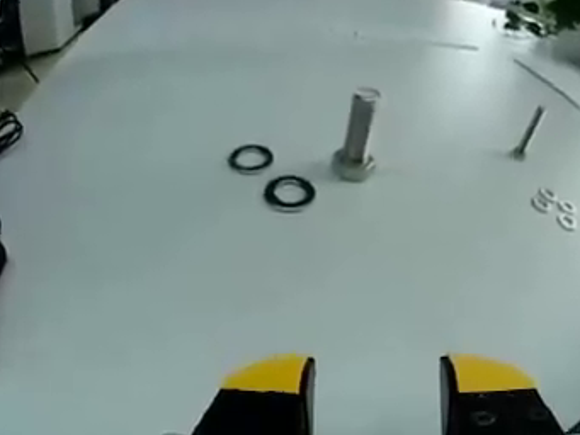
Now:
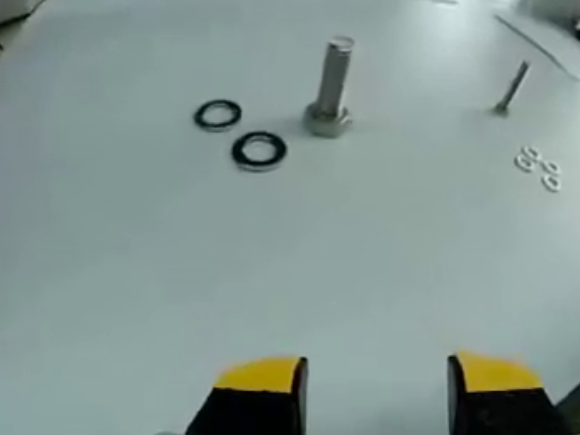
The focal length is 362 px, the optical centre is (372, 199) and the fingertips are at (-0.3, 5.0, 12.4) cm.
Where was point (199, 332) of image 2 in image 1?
[223, 351]
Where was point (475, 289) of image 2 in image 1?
[491, 321]
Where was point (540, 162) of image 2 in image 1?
[556, 202]
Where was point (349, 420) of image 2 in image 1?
[353, 427]
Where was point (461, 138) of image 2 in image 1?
[481, 181]
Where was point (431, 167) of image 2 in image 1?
[451, 209]
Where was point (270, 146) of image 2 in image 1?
[300, 190]
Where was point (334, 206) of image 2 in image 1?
[359, 245]
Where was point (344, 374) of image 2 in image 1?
[356, 390]
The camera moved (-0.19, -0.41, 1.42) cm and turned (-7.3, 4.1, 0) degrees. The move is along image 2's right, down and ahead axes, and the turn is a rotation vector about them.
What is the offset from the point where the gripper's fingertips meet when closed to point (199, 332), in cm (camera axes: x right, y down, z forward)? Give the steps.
Same point in image 1: (223, 351)
Lens distortion: too large to triangulate
Depth ≈ 14.7 cm
Right of the camera ≈ -8.1 cm
Down from the camera ≈ 6.2 cm
From the fingertips = (right, down, depth) - fingertips = (-8.1, 6.2, 14.7) - (-0.3, 5.0, 12.4) = (-7.8, 1.2, 2.3) cm
Would closing now pinch that exact spot? no
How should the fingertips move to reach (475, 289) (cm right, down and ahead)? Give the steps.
Same point in image 1: (491, 321)
Lens distortion: too large to triangulate
Depth ≈ 20.2 cm
Right of the camera ≈ 6.0 cm
Down from the camera ≈ 5.3 cm
From the fingertips = (right, down, depth) - fingertips = (6.0, 5.3, 20.2) - (-0.3, 5.0, 12.4) = (6.3, 0.3, 7.8) cm
Would closing now pinch that exact spot? no
